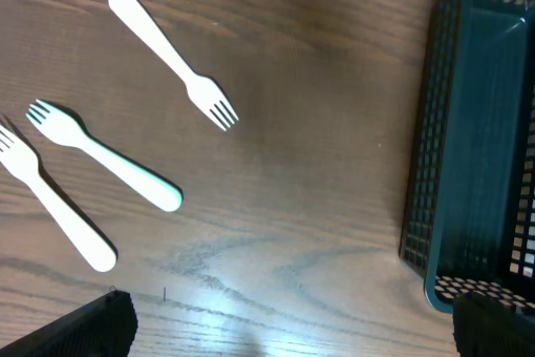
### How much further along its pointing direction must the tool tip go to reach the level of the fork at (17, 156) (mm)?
About 211 mm

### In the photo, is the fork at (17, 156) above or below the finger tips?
Above

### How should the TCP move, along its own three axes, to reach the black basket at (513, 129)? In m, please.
Right: 0.225 m / down: 0.023 m / forward: 0.261 m

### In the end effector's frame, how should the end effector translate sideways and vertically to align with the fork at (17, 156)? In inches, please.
Left: 9.5 in / down: 1.3 in

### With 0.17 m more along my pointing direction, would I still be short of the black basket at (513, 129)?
Yes

